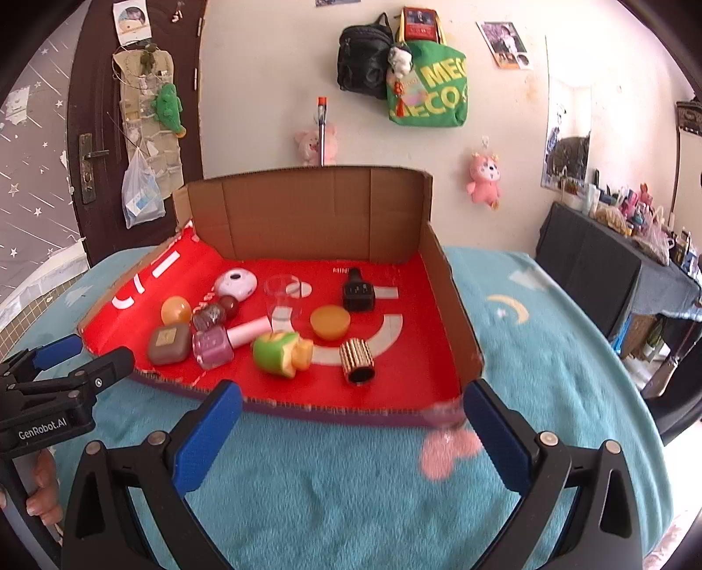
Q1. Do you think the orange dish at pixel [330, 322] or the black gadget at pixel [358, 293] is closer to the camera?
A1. orange dish

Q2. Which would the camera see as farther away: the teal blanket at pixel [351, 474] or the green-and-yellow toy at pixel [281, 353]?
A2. green-and-yellow toy

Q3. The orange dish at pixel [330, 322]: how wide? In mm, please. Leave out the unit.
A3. 37

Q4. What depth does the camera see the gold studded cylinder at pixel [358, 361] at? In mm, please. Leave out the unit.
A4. 200

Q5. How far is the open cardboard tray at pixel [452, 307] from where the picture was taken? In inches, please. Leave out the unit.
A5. 8

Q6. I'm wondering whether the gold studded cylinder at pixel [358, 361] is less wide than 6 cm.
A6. Yes

